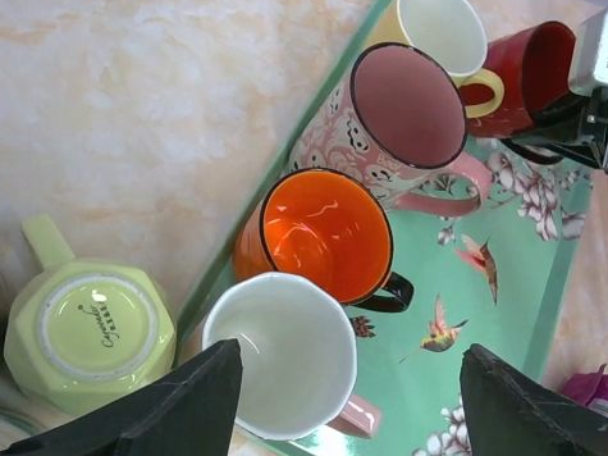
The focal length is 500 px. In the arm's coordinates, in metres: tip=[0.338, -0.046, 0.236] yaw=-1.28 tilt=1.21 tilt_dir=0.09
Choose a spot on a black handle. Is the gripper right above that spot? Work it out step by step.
Black handle: pixel (398, 286)
Where the gripper would land: (203, 403)
Gap right in the picture ≈ 0.108 m
Gap up in the picture ≈ 0.074 m
Picture right, in the arm's axes = (cos(yaw), sin(yaw)) = (cos(-1.28), sin(-1.28)) = (0.287, -0.958)
Picture up, in the arm's axes = (-sin(yaw), cos(yaw)) = (0.958, 0.287)
Move = gap right × picture right + gap up × picture up = 0.108 × (0.287, -0.958) + 0.074 × (0.958, 0.287) = (0.102, -0.082) m
New position = tip + move = (0.338, -0.046) + (0.102, -0.082) = (0.440, -0.128) m
Distance to move = √(0.102² + (-0.082)²) = 0.131 m
Lined up (within 0.02 m)? 0.131 ≥ 0.02, so no
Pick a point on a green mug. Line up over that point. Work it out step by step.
Green mug: pixel (91, 327)
Where the gripper would land: (203, 403)
Gap right in the picture ≈ -0.071 m
Gap up in the picture ≈ 0.023 m
Picture right, in the arm's axes = (cos(yaw), sin(yaw)) = (cos(-1.28), sin(-1.28)) = (0.287, -0.958)
Picture up, in the arm's axes = (-sin(yaw), cos(yaw)) = (0.958, 0.287)
Move = gap right × picture right + gap up × picture up = -0.071 × (0.287, -0.958) + 0.023 × (0.958, 0.287) = (0.002, 0.075) m
New position = tip + move = (0.338, -0.046) + (0.002, 0.075) = (0.340, 0.029) m
Distance to move = √(0.002² + 0.075²) = 0.075 m
Lined up to begin with (within 0.02 m)? 0.075 ≥ 0.02, so no
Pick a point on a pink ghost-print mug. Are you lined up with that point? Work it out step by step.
Pink ghost-print mug: pixel (391, 126)
Where the gripper would land: (203, 403)
Gap right in the picture ≈ 0.079 m
Gap up in the picture ≈ 0.164 m
Picture right, in the arm's axes = (cos(yaw), sin(yaw)) = (cos(-1.28), sin(-1.28)) = (0.287, -0.958)
Picture up, in the arm's axes = (-sin(yaw), cos(yaw)) = (0.958, 0.287)
Move = gap right × picture right + gap up × picture up = 0.079 × (0.287, -0.958) + 0.164 × (0.958, 0.287) = (0.180, -0.029) m
New position = tip + move = (0.338, -0.046) + (0.180, -0.029) = (0.518, -0.075) m
Distance to move = √(0.180² + (-0.029)²) = 0.182 m
Lined up (within 0.02 m)? 0.182 ≥ 0.02, so no
